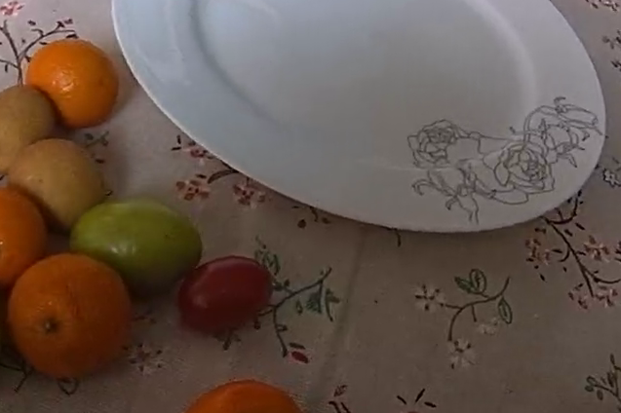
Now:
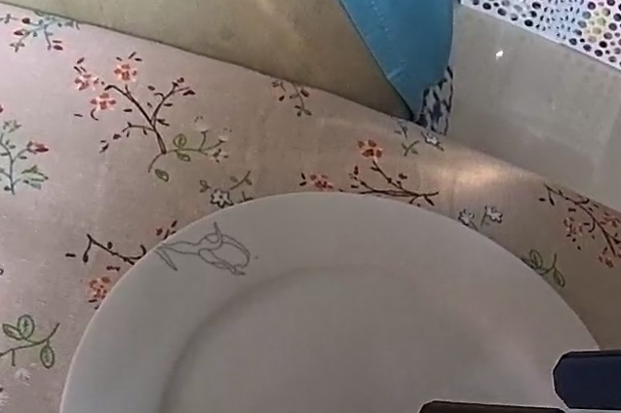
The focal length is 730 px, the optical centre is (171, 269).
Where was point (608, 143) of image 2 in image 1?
out of view
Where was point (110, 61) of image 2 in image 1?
out of view
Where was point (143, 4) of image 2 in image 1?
out of view
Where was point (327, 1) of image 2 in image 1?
out of view
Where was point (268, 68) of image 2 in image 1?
out of view
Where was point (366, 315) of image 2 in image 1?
out of view
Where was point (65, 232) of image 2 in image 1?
out of view
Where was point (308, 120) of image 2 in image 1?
out of view
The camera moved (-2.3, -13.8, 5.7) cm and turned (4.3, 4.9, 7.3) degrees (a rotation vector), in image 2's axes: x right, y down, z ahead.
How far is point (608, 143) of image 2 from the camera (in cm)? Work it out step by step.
Same point in image 1: out of view, so can't triangulate
Depth by eye ≈ 94.1 cm
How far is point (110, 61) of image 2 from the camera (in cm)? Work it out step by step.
Same point in image 1: out of view, so can't triangulate
Depth by eye ≈ 33.2 cm
